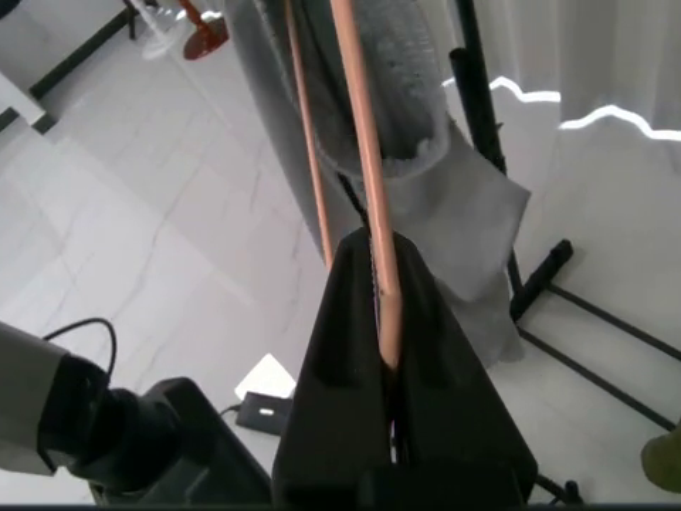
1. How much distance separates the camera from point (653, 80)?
~1.21 meters.
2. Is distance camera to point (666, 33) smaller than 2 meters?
Yes.
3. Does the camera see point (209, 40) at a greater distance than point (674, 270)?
Yes.
